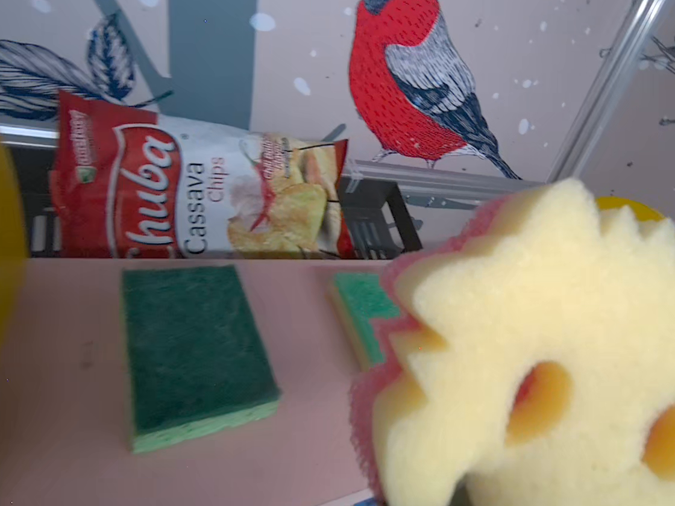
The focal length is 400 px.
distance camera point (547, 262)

Roughly 75 millimeters

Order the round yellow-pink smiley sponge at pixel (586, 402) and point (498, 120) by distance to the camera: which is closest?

The round yellow-pink smiley sponge at pixel (586, 402)

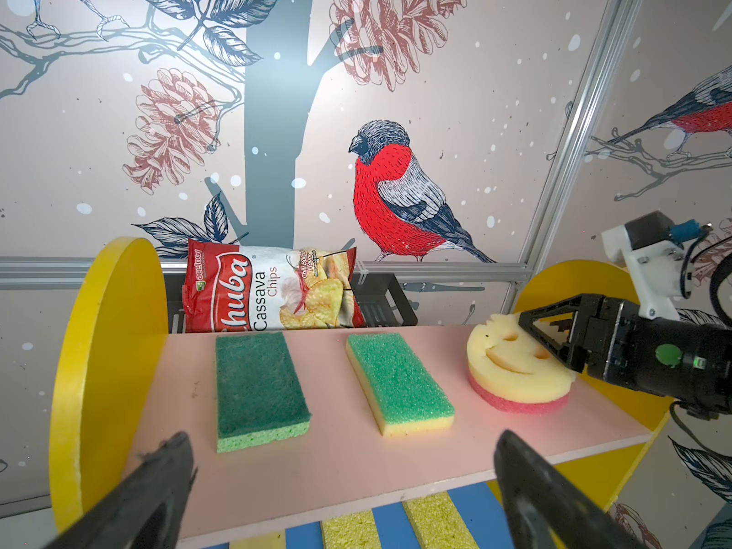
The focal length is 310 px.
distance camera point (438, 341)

Roughly 428 millimeters

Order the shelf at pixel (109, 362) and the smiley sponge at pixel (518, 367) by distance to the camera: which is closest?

The shelf

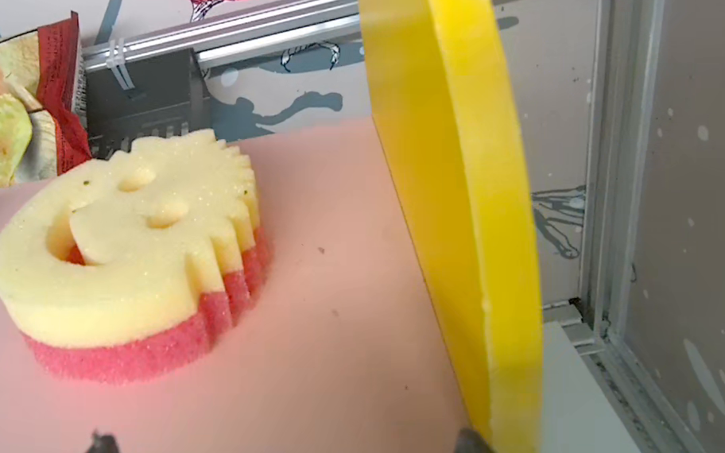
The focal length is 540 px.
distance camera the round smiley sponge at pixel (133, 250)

Roughly 178 millimeters

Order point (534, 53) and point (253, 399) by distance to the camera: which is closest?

Point (253, 399)

